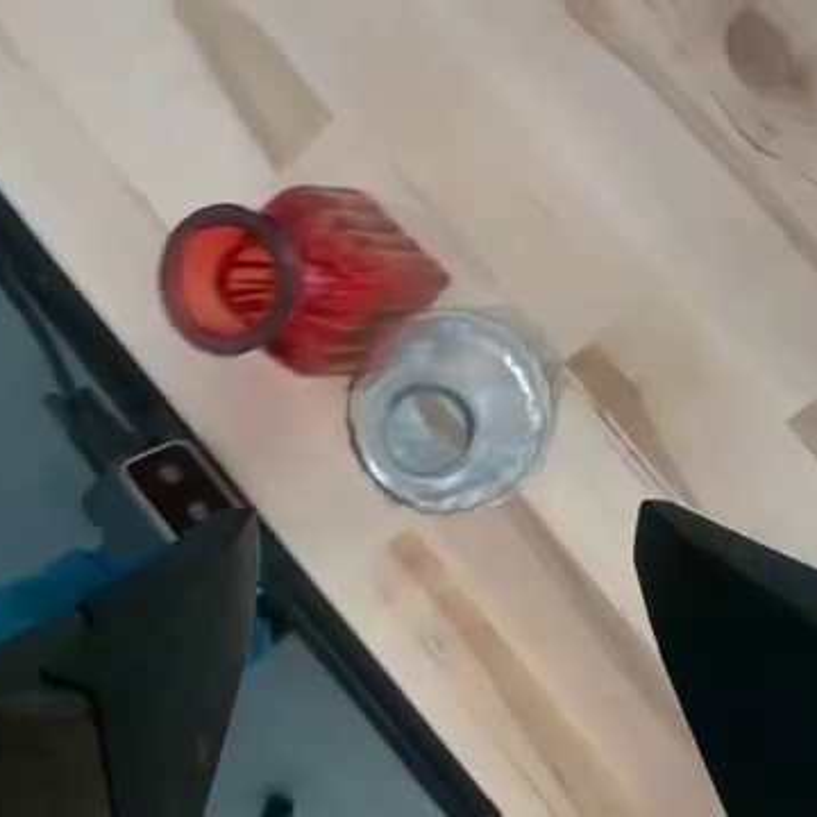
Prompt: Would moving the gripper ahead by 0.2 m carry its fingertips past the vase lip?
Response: yes

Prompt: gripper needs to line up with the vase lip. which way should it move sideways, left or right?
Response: left

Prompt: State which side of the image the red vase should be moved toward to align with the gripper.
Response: right

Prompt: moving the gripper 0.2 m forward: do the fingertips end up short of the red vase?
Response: no

